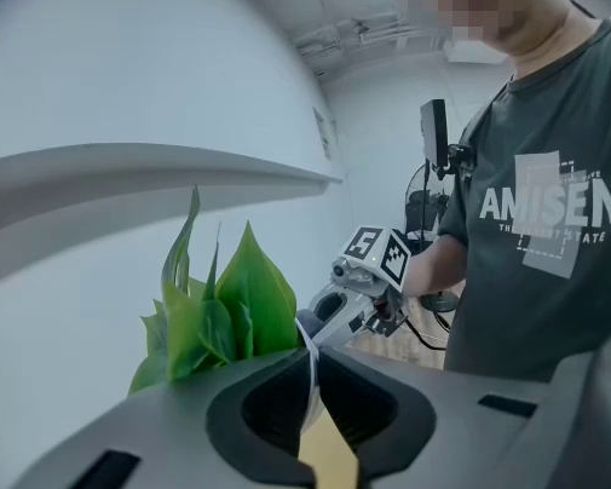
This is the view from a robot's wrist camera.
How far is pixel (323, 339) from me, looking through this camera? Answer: ~7 inches
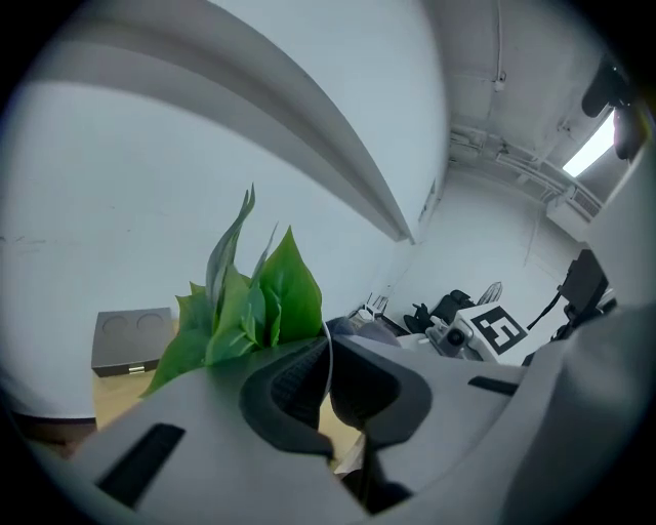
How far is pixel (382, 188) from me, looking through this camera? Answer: ~29 inches
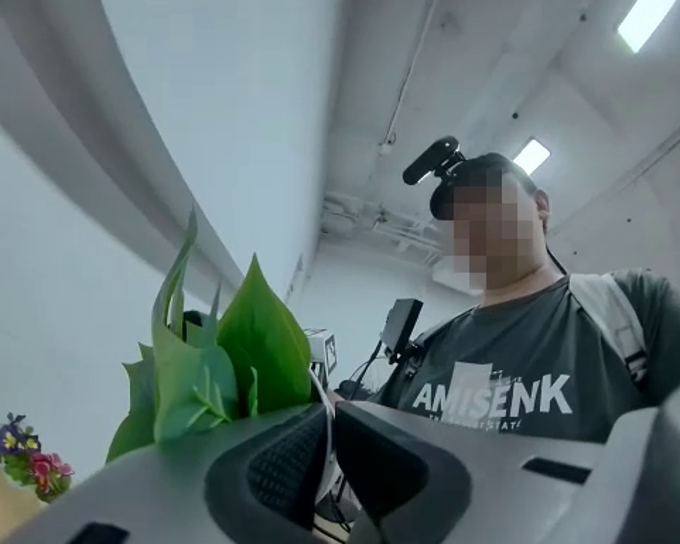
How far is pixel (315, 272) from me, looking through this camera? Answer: ~115 inches
